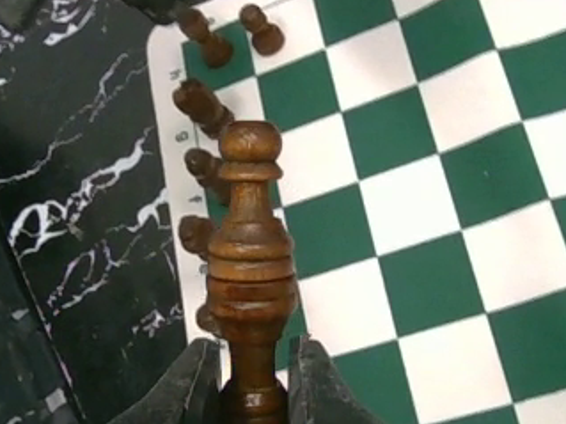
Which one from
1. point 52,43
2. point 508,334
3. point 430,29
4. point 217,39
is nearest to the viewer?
point 508,334

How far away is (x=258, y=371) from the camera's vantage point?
134 millimetres

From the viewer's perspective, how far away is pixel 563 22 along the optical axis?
13.12 inches

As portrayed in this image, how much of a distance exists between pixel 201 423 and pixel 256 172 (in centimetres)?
4.7

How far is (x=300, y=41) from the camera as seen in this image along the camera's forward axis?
0.383 m

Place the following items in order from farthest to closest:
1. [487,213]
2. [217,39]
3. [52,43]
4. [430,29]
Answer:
[52,43], [217,39], [430,29], [487,213]

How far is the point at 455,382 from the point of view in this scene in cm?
29.6

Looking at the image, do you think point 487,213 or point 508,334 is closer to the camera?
point 508,334

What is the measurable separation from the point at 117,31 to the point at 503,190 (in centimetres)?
23.6

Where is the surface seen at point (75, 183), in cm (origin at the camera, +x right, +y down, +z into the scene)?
(-10.9, -1.4, 41.0)

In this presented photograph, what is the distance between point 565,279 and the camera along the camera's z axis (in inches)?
11.58

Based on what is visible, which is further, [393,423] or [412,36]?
[412,36]

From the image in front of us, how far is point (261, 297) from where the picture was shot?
0.435ft

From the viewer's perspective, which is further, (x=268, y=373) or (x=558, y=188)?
(x=558, y=188)

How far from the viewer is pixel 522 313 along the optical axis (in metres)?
0.296

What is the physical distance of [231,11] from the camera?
0.408m

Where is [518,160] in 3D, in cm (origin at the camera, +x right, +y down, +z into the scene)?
(9.7, -2.1, 31.8)

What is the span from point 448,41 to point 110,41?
190 millimetres

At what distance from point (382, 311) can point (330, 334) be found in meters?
0.024

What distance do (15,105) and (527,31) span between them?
283 mm

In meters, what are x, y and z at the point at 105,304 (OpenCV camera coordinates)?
(-0.086, 0.045, 0.375)

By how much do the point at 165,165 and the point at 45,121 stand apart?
0.297 ft

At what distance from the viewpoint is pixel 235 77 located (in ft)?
1.284
